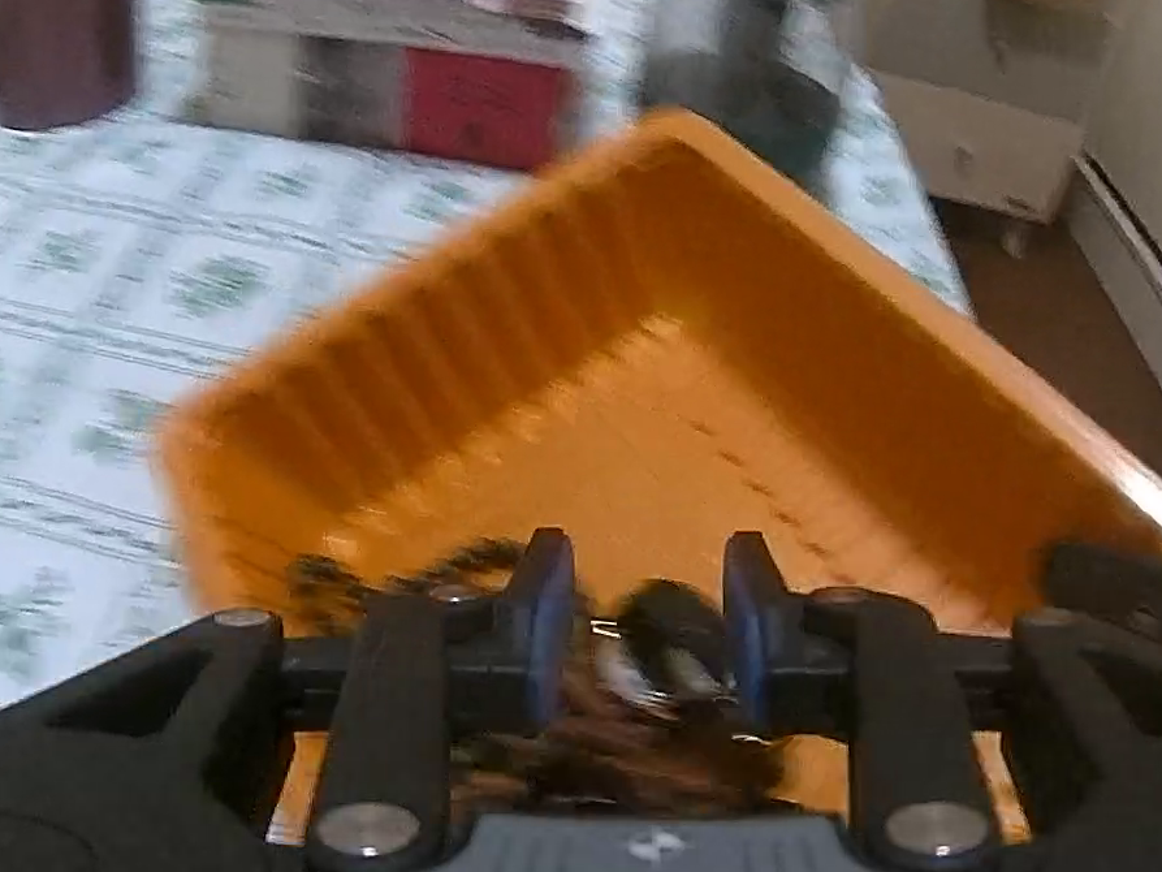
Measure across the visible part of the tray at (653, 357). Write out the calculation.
Real span: about 13.9 cm
Edge pixels: (711, 590), (723, 135)
Apparent span = sqrt((723 - 711)^2 + (590 - 135)^2) = 455 px
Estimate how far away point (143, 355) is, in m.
0.36
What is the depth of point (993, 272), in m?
1.62
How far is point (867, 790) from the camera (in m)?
0.06
